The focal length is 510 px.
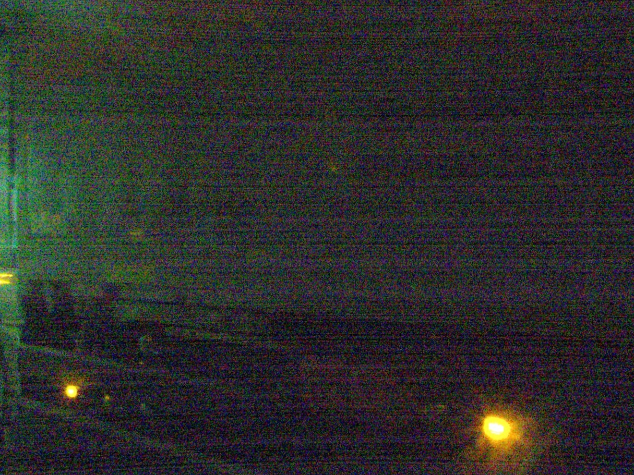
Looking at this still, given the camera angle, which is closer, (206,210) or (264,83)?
(264,83)

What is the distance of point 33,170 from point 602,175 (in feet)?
11.2

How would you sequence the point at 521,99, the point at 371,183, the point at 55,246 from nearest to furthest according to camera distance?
the point at 521,99 < the point at 371,183 < the point at 55,246

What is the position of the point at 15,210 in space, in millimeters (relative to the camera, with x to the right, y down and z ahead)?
(-1990, -172, 3713)

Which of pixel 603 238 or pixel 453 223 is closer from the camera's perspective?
pixel 603 238

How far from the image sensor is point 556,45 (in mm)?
1551

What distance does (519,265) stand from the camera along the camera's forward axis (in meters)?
1.51

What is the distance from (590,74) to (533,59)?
0.17m

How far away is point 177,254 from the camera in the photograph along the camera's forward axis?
2.66 meters

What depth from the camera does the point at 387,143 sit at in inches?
77.1

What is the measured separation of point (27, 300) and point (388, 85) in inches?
138

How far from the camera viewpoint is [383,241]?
1.88 metres

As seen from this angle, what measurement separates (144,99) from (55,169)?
0.98 m

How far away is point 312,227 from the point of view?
2.16 metres

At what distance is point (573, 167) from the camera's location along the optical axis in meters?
1.52

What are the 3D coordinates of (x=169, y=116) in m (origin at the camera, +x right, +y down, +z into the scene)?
(-0.74, -0.60, 2.75)

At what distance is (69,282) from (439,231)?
2.48m

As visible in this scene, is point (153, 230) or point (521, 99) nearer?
point (521, 99)

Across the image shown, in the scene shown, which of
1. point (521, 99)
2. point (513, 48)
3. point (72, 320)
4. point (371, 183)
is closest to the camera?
point (513, 48)

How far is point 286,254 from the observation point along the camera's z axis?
2212 millimetres

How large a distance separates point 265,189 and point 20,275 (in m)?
2.26

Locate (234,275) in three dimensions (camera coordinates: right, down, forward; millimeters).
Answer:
(-371, 169, 2421)

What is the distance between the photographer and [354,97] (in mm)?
2008
